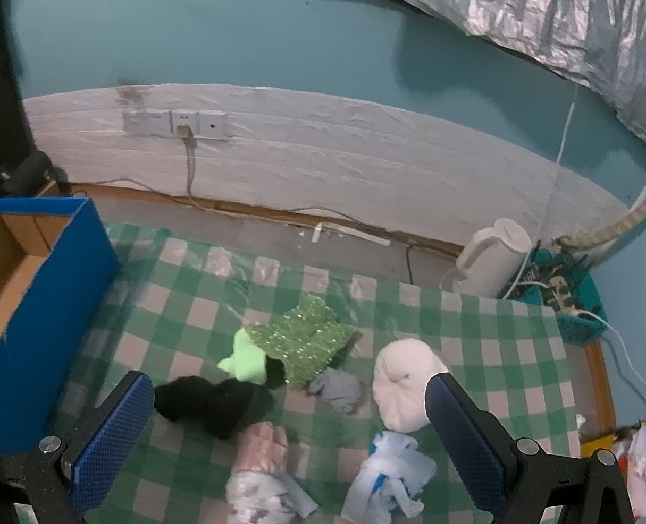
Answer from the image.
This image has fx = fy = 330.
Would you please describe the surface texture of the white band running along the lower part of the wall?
It has a raised, brick-like texture.
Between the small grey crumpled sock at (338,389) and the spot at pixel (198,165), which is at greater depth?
spot at pixel (198,165)
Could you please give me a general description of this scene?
Several bunched-up cloth items in different colours lie on a checked covering, with the two dark gripper jaws reaching in from the bottom of the view. A blue box sits on the left, and a white jug and a teal basket stand towards the right. Behind them is a blue wall with a white lower band, power sockets and trailing cables.
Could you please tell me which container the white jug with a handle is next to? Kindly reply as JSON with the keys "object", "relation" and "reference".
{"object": "white jug", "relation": "next to", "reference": "teal basket"}
